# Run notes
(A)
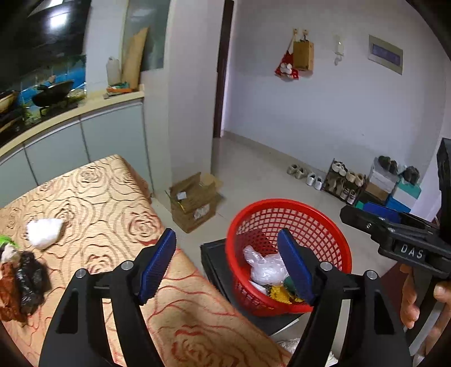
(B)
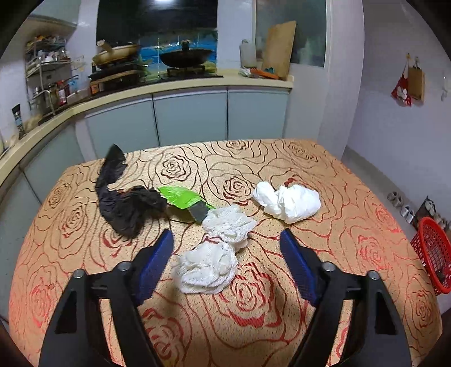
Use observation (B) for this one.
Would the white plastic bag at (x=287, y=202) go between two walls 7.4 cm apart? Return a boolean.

True

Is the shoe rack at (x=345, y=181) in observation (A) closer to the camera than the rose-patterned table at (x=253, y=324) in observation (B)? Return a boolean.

False

